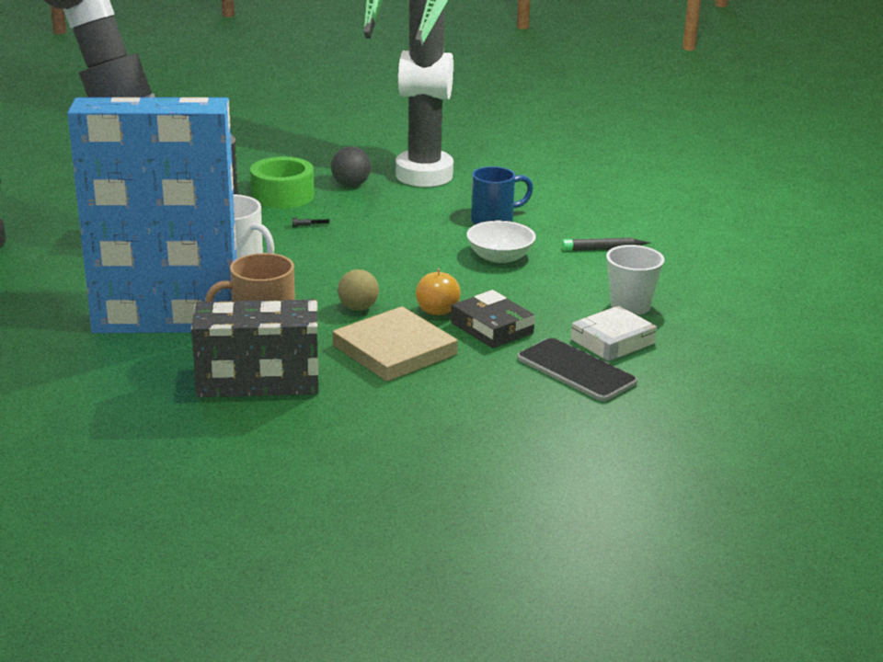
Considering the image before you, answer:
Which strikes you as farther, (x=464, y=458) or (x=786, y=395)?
(x=786, y=395)

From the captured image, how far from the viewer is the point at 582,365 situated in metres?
1.80

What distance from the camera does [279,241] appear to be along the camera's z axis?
212.9 centimetres

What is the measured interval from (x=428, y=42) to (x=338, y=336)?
62.0 cm

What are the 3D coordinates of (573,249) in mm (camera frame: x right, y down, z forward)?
(200, -123, 2117)

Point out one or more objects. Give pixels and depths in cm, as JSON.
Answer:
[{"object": "marker", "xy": [600, 244], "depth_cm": 211.8}, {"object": "phone", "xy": [578, 369], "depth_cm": 179.1}]

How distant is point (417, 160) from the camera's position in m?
2.33

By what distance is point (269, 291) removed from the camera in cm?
177.4

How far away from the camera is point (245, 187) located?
231.2 cm

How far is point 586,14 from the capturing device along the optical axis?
10.716 ft

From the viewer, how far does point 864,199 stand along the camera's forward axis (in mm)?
2327

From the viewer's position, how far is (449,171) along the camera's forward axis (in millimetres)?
2336

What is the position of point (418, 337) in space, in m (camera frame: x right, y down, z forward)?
(-0.031, 0.009, 1.826)

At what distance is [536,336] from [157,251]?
513mm

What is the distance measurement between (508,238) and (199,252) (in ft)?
1.71

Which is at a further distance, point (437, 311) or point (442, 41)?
point (442, 41)

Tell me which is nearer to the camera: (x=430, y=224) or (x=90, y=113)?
(x=90, y=113)

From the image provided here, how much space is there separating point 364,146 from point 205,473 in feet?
3.41
